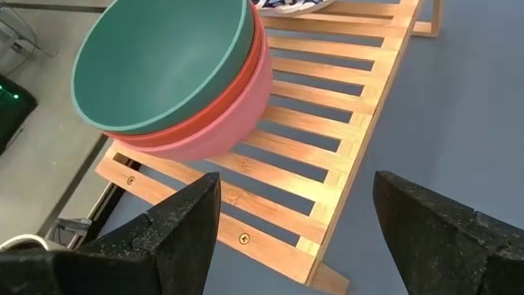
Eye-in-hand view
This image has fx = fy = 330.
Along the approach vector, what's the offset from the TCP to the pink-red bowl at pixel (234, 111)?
11.2cm

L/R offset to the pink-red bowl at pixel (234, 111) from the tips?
Left 3.2cm

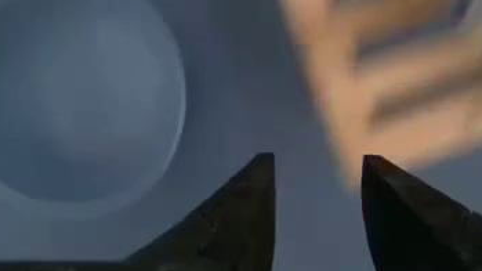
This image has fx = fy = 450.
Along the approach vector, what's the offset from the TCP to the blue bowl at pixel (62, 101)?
22.8cm

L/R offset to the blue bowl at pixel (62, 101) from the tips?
Left 17.7cm

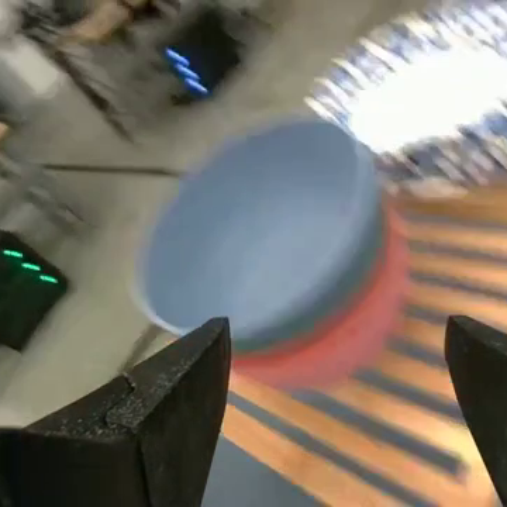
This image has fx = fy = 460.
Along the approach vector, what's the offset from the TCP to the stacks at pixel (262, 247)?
19.6cm

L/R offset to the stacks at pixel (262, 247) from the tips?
Left 3.3cm

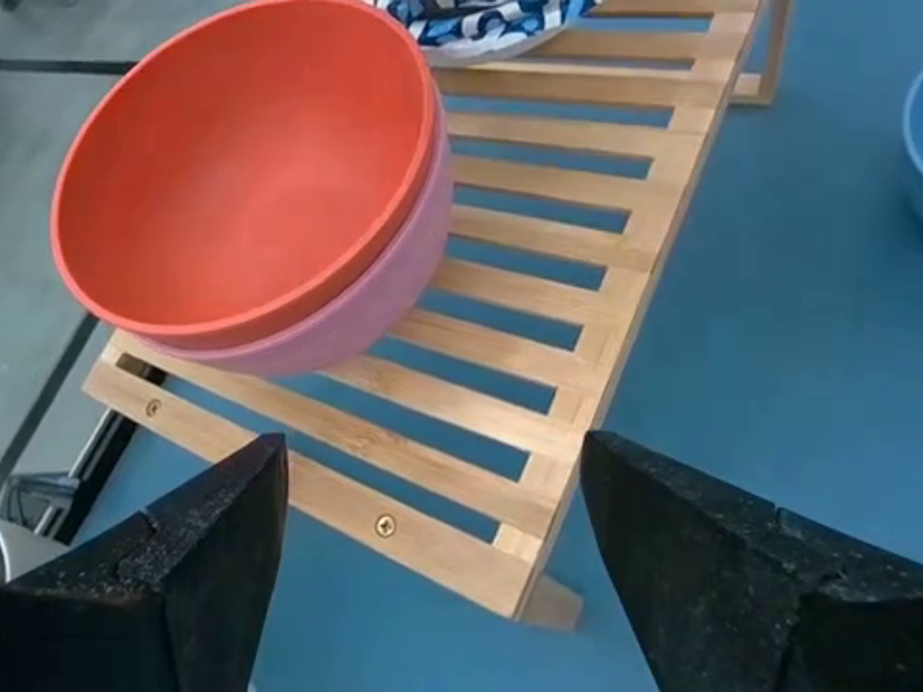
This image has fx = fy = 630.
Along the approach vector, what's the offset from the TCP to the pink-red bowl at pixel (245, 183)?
19.2cm

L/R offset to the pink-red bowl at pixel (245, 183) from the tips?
Left 7.0cm

